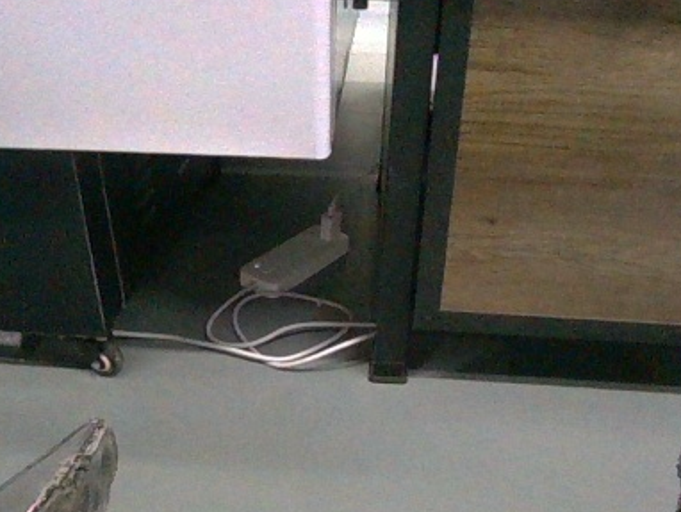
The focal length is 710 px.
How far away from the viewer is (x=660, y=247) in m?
0.868

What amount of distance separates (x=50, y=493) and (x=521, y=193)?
0.815 m

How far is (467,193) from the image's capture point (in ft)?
2.796

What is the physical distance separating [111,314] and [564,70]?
0.658m

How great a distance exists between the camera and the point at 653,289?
897mm

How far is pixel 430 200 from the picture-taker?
85.5 centimetres

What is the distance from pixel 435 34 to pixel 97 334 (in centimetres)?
58.6

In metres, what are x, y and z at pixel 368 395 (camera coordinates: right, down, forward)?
(0.036, 0.183, 0.928)

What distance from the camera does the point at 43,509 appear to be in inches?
3.00

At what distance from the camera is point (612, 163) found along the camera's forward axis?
0.824 meters

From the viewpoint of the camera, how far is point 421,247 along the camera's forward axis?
2.904ft

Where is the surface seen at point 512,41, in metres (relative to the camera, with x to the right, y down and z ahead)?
(0.182, -0.226, 0.767)

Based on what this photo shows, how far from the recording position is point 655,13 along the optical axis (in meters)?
0.741

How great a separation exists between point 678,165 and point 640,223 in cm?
8.0

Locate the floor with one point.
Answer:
[352,487]
